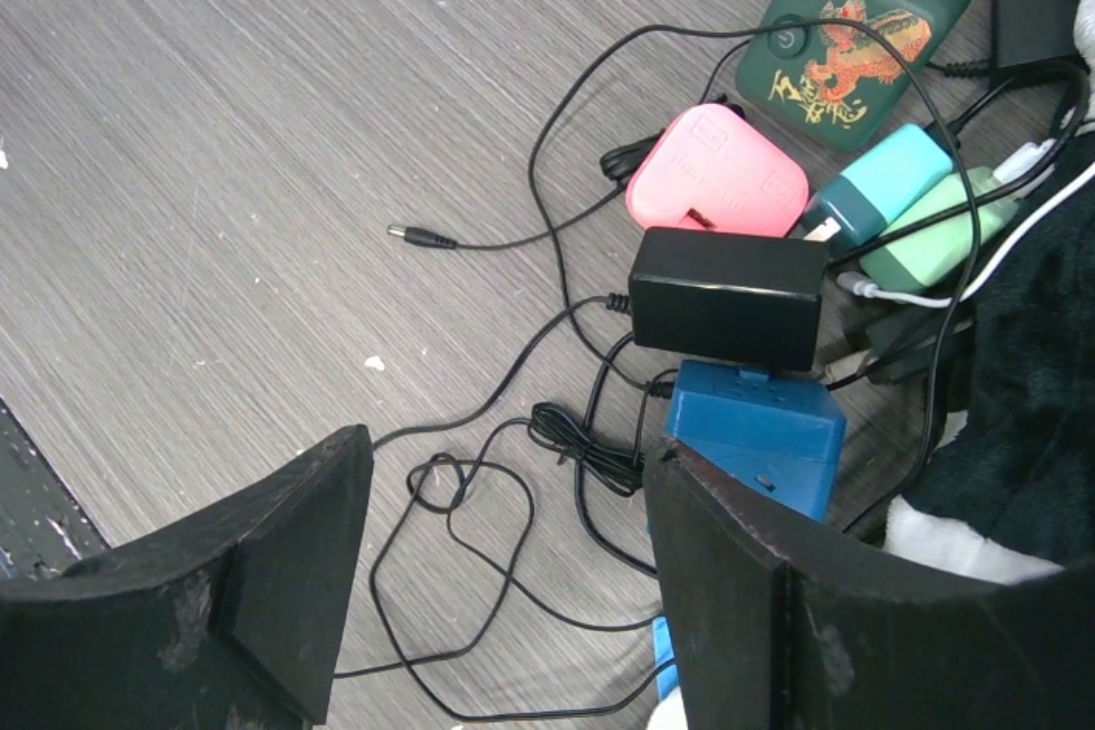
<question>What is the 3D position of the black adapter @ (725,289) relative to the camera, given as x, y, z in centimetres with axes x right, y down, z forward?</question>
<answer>[7.5, -2.8, 24.1]</answer>
